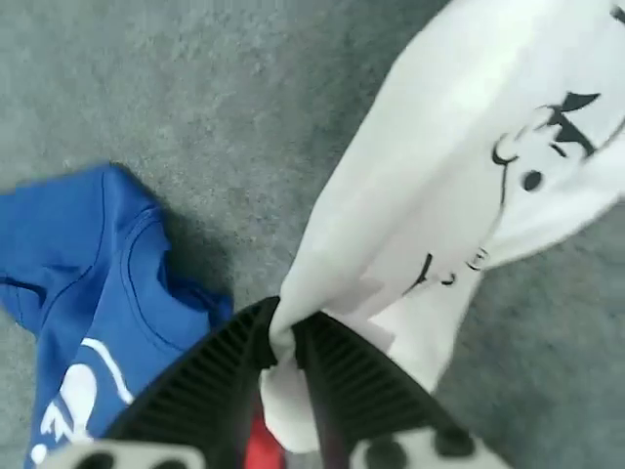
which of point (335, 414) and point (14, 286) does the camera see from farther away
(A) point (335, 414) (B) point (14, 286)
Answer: B
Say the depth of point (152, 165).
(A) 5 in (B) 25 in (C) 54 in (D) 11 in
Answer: D
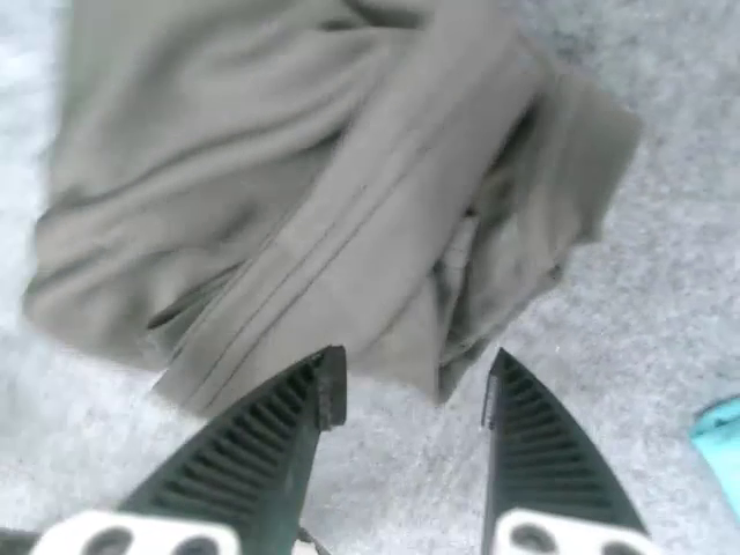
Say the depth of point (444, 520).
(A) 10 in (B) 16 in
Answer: A
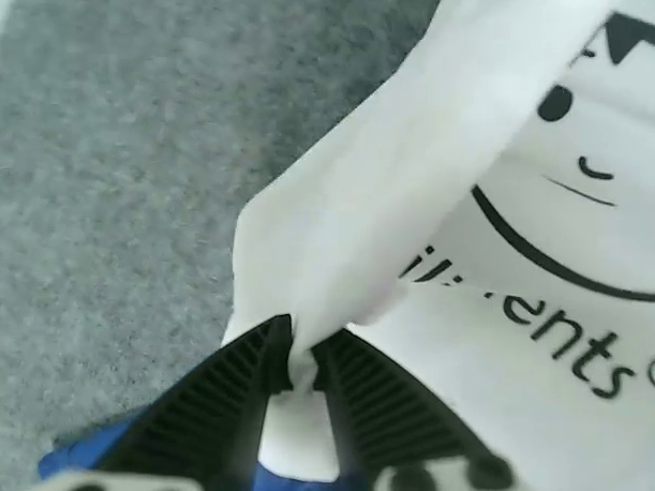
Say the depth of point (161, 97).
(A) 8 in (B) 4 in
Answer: A
